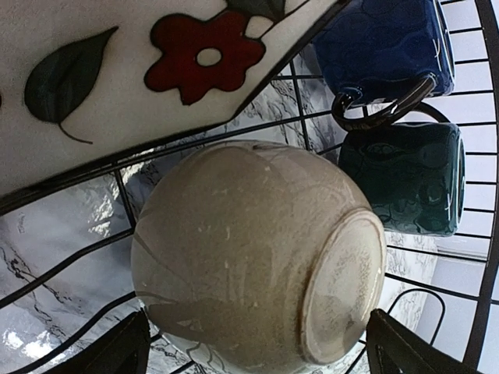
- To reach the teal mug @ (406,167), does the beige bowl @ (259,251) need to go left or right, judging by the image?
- Right
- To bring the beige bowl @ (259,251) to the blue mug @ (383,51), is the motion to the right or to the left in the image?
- Right
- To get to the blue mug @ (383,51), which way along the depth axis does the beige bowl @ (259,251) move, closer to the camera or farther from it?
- Farther
